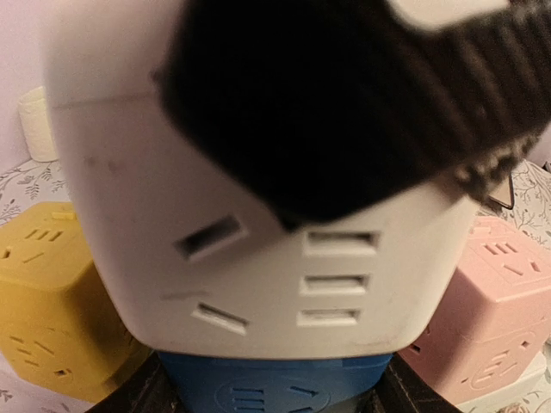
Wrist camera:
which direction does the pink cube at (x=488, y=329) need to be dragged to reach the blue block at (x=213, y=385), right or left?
Left
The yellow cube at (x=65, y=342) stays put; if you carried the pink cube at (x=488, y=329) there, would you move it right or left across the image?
Left
